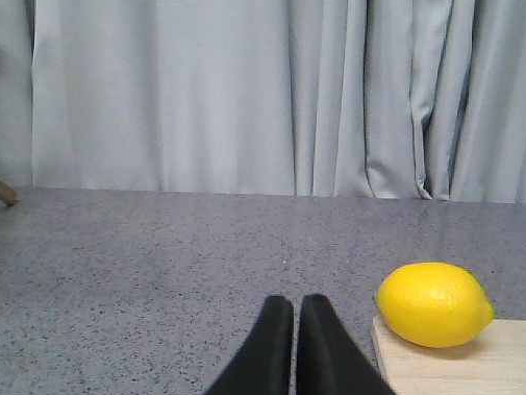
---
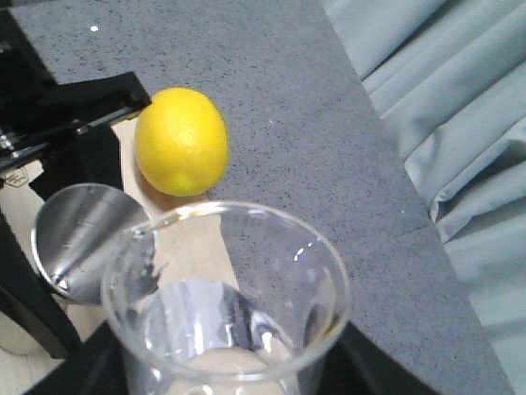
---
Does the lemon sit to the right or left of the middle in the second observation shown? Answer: Left.
